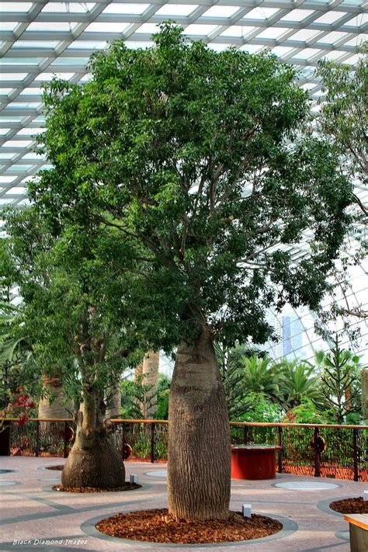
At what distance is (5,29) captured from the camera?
56.6ft

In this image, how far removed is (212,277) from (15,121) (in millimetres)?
16185

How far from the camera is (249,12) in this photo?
17594 mm

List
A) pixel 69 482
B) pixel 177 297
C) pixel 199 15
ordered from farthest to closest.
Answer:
pixel 199 15, pixel 69 482, pixel 177 297

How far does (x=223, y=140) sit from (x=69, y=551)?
5582 millimetres

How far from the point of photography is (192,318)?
9.58m

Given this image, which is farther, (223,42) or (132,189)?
(223,42)

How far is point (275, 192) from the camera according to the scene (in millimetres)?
10055

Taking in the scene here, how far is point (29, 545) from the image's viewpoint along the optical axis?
8.06 m

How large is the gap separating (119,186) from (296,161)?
2802mm

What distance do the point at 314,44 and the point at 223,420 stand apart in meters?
14.4

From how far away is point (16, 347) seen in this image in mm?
23297

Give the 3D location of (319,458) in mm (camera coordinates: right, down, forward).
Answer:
(3299, 4442, 16016)

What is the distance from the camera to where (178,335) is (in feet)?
30.0

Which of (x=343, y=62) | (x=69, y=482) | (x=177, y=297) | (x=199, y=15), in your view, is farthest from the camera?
(x=343, y=62)

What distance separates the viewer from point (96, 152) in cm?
966

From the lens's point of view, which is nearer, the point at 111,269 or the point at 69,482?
the point at 111,269

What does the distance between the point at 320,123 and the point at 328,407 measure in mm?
13140

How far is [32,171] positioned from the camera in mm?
28578

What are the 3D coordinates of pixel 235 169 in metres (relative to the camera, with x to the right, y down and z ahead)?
(0.76, -1.57, 9.70)

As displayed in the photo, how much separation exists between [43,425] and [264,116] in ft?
50.7

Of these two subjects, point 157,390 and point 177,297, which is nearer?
point 177,297

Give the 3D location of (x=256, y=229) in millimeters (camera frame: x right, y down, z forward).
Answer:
(1155, -741, 10469)
